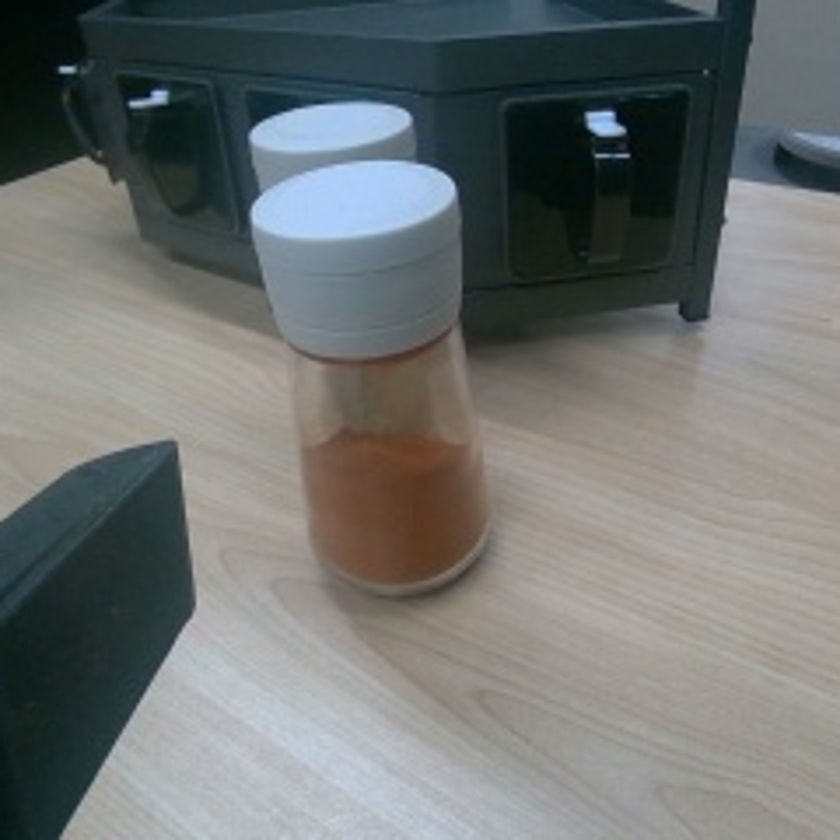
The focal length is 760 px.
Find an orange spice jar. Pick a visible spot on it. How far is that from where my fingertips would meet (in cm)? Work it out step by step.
Where the fingertips would meet: at (523, 466), depth ≈ 11.2 cm
Orange spice jar: at (358, 218), depth ≈ 21.5 cm
Forward = object depth − fingertip depth = 21.5 − 11.2 = 10.3 cm
Right of the fingertips ≈ -3.8 cm
Down from the fingertips ≈ -6.4 cm
Total distance = √(forward² + right² + down²) = √(10.3² + (-3.8)² + (-6.4)²) = 12.7 cm
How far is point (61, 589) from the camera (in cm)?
6.7
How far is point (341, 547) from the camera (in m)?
0.279
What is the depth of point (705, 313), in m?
0.437
